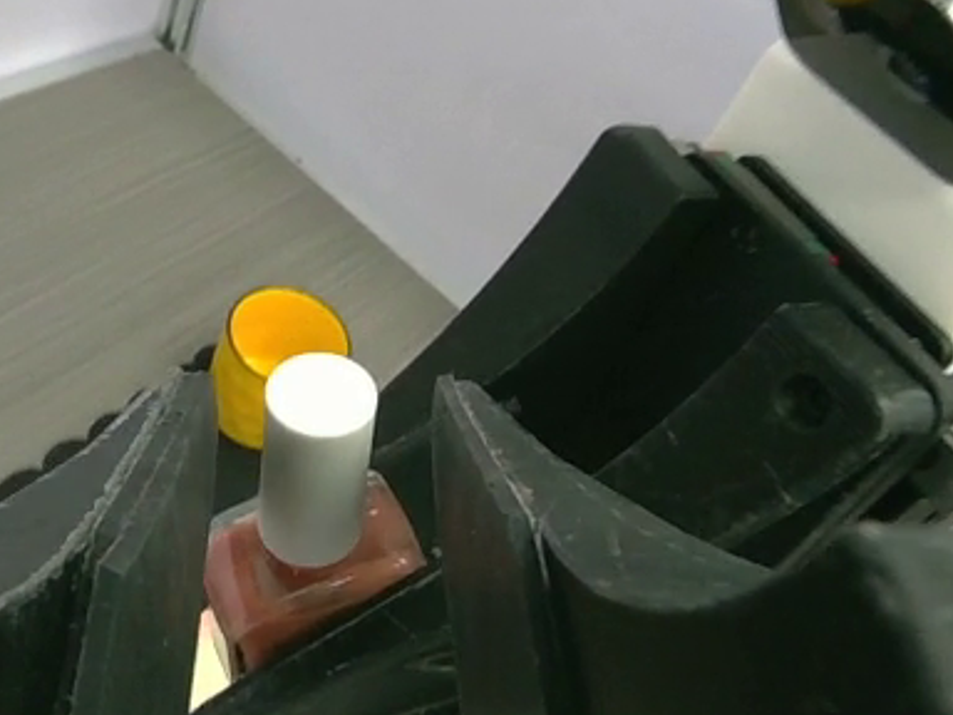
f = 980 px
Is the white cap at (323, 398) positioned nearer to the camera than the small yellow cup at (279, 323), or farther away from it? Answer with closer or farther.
closer
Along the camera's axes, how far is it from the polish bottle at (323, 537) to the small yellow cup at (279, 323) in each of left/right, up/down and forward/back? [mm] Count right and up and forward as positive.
(-43, 8, 542)
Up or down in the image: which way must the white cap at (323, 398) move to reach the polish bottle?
down
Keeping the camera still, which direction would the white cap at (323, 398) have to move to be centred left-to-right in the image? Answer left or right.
right
